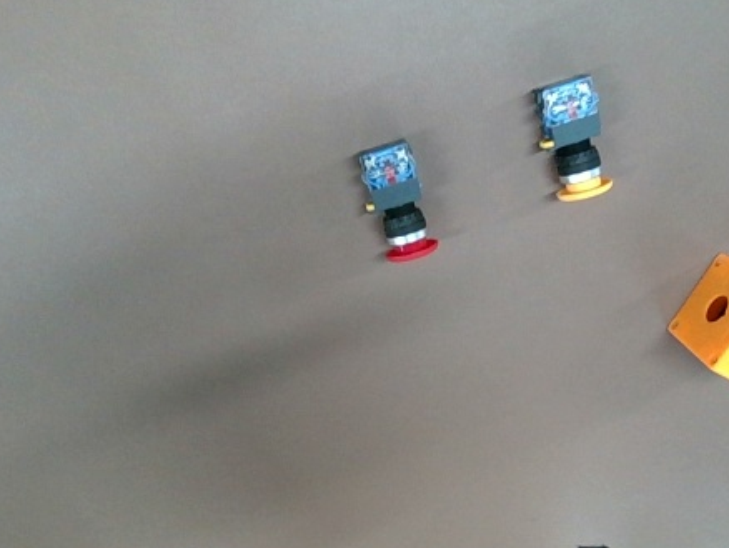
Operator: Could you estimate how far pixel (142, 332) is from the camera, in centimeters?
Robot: 49.1 cm
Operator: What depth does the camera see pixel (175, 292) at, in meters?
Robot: 0.481 m
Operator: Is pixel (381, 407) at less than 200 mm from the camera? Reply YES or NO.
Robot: NO
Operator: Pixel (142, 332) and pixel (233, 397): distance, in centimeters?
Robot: 8.3 cm
